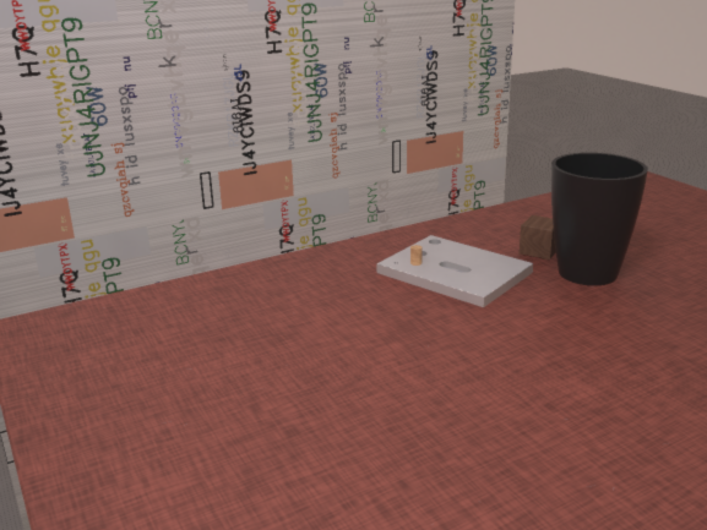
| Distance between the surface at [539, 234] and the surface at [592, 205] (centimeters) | 11.7 centimetres |
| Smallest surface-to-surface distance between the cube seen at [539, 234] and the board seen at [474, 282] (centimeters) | 3.7 centimetres |
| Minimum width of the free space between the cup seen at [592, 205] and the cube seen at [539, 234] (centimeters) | 1.1 centimetres |
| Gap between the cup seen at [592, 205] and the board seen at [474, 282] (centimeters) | 2.7 centimetres |
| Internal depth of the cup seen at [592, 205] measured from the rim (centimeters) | 12.5 centimetres |
